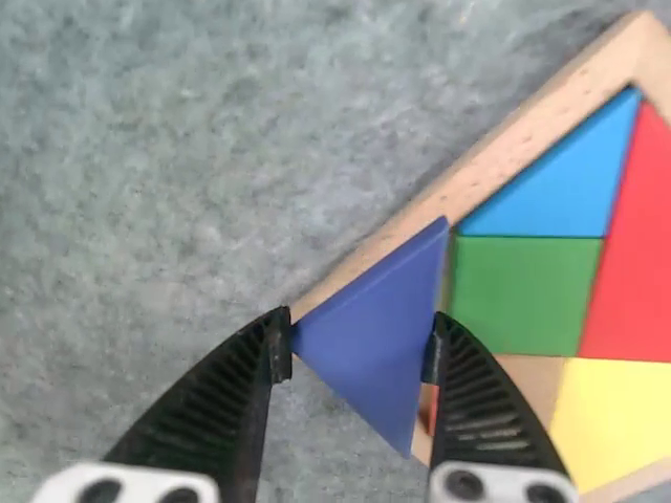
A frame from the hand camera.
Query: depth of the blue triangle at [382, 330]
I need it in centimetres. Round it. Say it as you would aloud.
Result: twelve centimetres
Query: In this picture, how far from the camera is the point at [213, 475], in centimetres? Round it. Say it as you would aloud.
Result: eight centimetres
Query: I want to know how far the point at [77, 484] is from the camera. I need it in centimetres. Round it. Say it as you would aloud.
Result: seven centimetres
